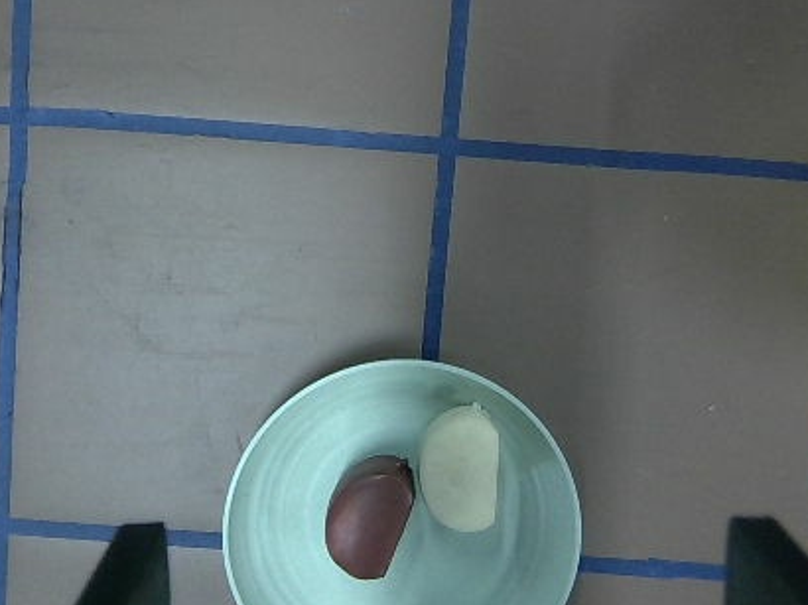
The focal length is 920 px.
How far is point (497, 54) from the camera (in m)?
0.51
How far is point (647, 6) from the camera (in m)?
0.50
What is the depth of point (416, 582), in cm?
54.2
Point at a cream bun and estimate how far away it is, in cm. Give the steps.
Location: (464, 468)
Opposite edges: (459, 406), (459, 533)
Size in pixels = 533 − 406 = 127 px
Physical size ≈ 6.8 cm
Distance = focal length × physical size ÷ size in pixels = 920 × 6.8 ÷ 127 = 49.3 cm
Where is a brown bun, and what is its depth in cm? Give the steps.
Location: (371, 519)
Opposite edges: (348, 573), (388, 455)
Size in pixels = √((388 − 348)² + (573 − 455)²) = 125 px
Physical size ≈ 6.6 cm
Distance = focal length × physical size ÷ size in pixels = 920 × 6.6 ÷ 125 = 48.6 cm
